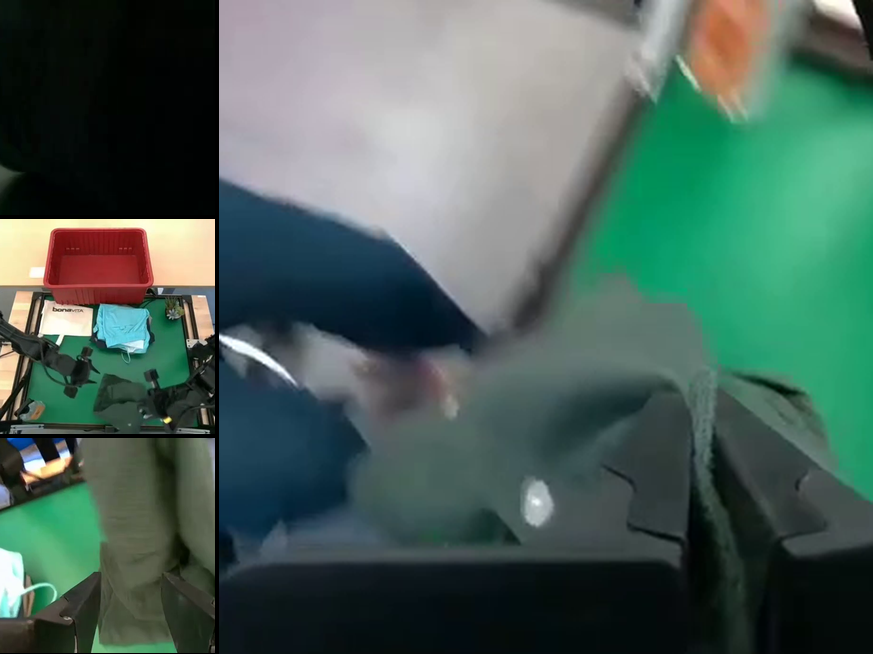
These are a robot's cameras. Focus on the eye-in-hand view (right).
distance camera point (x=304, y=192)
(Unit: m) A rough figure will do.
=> 1.43 meters
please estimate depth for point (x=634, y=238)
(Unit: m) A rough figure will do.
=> 0.53 meters
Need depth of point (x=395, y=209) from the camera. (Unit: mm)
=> 1404 millimeters
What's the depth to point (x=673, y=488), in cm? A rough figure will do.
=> 7 centimeters
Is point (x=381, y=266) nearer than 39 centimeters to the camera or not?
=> nope
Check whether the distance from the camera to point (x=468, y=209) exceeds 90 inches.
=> nope
